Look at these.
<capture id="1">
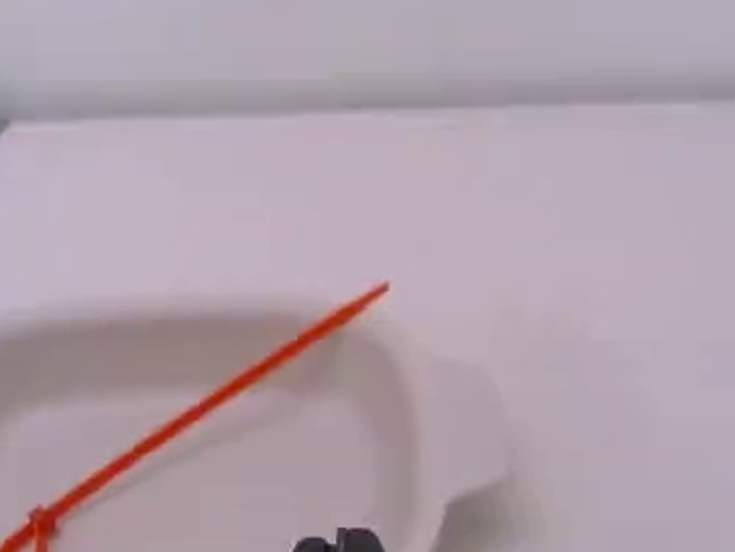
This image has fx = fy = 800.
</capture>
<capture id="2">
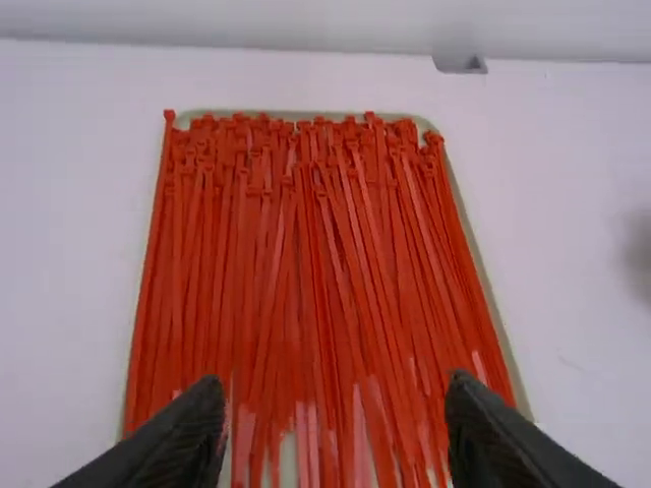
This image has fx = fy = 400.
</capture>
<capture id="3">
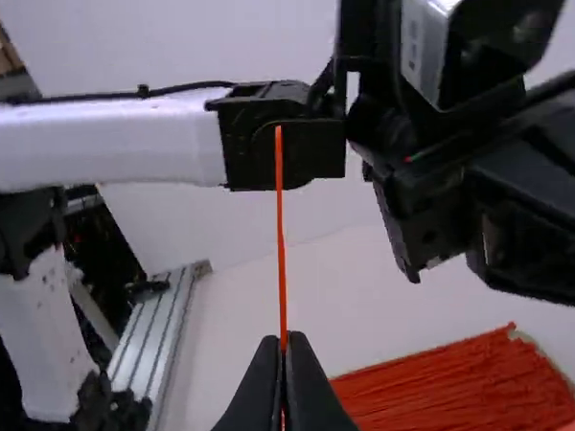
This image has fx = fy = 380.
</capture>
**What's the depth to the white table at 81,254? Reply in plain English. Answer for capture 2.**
The distance between the lens and the white table at 81,254 is 0.293 metres.

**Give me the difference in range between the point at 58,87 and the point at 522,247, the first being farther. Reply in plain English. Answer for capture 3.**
The range offset of the point at 58,87 beyond the point at 522,247 is 0.568 metres.

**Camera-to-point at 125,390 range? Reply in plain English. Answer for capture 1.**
From where the picture was taken, the point at 125,390 is about 0.329 metres away.

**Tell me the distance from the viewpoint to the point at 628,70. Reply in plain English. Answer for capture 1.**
Seen from the camera, the point at 628,70 lies at a depth of 0.561 metres.

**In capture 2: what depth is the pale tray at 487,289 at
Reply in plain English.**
From the lens, the pale tray at 487,289 is about 0.315 metres away.

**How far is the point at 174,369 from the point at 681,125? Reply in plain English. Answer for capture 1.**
The point at 174,369 and the point at 681,125 are 0.377 metres apart.

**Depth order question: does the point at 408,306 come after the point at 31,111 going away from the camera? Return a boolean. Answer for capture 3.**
True

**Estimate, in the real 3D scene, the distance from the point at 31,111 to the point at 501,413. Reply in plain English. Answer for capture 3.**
The point at 501,413 lies at a distance from the point at 31,111 of about 0.543 metres.

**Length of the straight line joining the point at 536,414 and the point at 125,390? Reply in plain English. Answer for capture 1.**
The Euclidean distance from the point at 536,414 to the point at 125,390 measures 0.170 metres.

